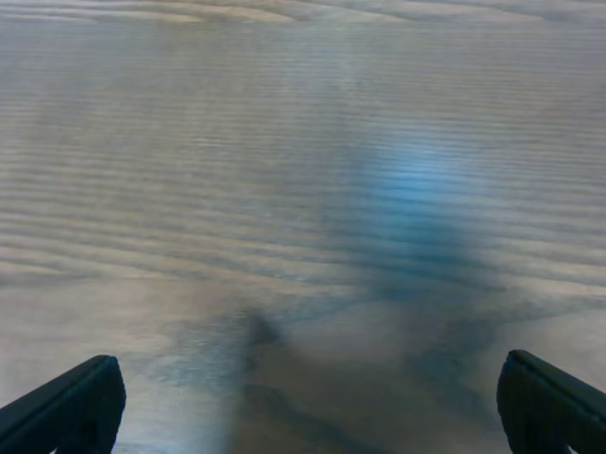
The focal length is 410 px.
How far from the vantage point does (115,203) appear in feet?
0.70

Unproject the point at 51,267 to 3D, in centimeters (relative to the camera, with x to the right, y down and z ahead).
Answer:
(-12.2, 2.0, 19.8)

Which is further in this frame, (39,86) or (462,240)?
(39,86)

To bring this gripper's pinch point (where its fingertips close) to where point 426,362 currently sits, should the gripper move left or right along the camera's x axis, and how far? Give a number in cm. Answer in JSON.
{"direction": "right", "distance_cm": 5.2}

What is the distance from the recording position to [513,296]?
18.0 centimetres

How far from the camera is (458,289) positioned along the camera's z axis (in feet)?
0.60

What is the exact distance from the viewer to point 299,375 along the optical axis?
0.558ft

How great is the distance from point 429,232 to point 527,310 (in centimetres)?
5.3

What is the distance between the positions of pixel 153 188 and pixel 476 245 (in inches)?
6.47

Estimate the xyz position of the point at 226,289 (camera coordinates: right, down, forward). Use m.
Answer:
(-0.035, 0.029, 0.188)

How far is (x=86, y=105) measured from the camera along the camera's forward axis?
0.805ft

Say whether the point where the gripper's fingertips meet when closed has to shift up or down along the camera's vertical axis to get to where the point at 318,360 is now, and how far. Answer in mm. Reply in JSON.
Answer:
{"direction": "down", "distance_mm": 22}

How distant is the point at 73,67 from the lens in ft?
0.85

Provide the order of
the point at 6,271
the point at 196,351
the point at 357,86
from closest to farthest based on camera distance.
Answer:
the point at 196,351 < the point at 6,271 < the point at 357,86

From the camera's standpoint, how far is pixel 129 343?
0.589ft

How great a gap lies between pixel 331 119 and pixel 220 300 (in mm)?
117

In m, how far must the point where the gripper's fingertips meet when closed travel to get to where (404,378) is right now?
0.09

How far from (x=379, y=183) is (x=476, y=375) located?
99mm

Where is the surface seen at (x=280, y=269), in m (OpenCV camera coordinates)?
(-0.010, 0.020, 0.191)

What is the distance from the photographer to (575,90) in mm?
231

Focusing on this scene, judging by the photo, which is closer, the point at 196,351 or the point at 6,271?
the point at 196,351

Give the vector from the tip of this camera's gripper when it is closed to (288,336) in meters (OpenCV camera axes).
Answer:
(-0.005, 0.013, 0.082)

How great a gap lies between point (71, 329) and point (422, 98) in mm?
216

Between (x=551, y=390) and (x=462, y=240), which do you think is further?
(x=462, y=240)

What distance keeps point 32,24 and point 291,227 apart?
0.24 meters

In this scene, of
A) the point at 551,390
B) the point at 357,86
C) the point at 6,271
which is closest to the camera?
the point at 551,390

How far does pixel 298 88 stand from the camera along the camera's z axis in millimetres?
242
